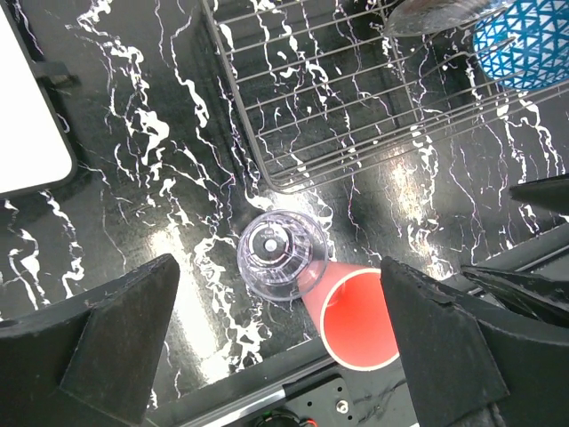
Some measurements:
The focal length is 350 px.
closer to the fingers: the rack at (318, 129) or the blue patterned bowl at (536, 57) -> The rack.
